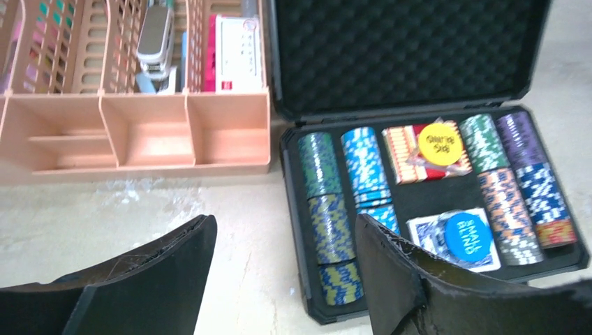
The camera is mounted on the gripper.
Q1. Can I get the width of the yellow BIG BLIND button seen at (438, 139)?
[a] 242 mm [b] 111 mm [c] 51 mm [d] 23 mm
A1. c

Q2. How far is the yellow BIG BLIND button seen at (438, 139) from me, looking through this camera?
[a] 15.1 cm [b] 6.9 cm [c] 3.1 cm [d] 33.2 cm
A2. d

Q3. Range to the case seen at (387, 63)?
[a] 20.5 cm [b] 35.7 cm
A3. b

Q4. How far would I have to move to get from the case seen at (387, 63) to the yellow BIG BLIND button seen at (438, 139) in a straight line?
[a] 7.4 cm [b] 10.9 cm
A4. b

